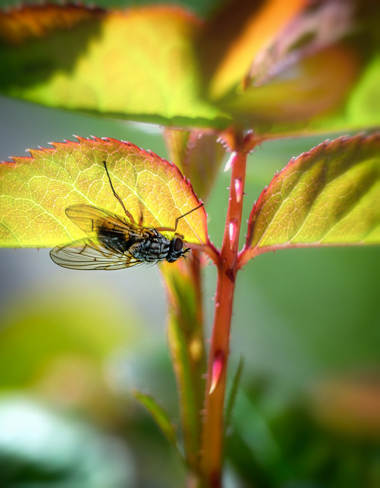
Prompt: Measure how far the plant stem seen at <222, 327> and the point at <129, 51> are from each other. Report lengths in centimetres.
Response: 1.7

Prompt: Let me know the depth of the thorn on stem seen at <216, 370>. Report lengths in centimetres.
Response: 3.5

Prompt: What distance is the plant stem seen at <222, 327> from the camera at? Report lengths in centimetres.
Response: 3.6

Prompt: For this image, is the point at <105, 14> less than 1.5 cm away from the camera?
Response: no

Prompt: Could you estimate how far the point at <290, 83> is from the camera? Report lengths in centimetres.
Response: 3.7

Prompt: Need depth of the point at <129, 51> from the camera. Report lengths in centimetres.
Response: 3.4

Prompt: i need the depth for the point at <213, 151>
Report lengths in centimetres.
Response: 3.9

